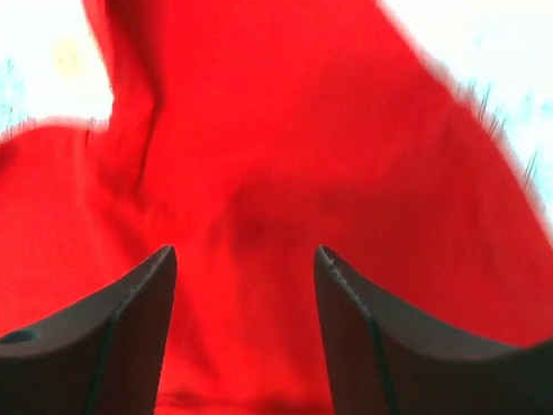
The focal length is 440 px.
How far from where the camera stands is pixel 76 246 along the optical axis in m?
0.242

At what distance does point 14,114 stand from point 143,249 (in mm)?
119

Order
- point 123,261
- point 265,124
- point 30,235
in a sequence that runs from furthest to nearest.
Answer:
point 30,235 → point 123,261 → point 265,124

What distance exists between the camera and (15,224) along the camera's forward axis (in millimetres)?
259

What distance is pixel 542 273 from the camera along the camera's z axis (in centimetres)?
16.3

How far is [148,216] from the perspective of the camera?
21.6cm

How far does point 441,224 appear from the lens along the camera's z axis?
6.81 inches

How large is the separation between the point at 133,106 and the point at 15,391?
0.172m

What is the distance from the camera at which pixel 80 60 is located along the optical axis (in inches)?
8.80

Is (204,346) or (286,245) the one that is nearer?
(286,245)

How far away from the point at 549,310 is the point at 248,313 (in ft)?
0.393

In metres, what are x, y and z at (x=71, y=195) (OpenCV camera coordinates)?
(-0.114, -0.007, 0.239)

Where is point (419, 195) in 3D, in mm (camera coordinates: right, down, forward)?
(55, -5, 174)

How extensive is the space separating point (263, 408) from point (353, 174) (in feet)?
0.393

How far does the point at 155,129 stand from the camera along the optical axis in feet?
0.694

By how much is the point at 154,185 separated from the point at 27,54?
111mm

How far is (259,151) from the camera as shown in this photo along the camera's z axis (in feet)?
0.639

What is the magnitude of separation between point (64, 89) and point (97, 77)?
0.079 ft

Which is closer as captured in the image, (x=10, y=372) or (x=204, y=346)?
(x=10, y=372)

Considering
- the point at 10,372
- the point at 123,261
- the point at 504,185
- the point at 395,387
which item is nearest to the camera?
the point at 10,372

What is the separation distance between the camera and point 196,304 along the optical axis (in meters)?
0.218

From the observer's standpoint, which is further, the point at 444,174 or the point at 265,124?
the point at 265,124

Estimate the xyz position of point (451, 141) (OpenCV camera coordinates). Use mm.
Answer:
(65, -25, 167)
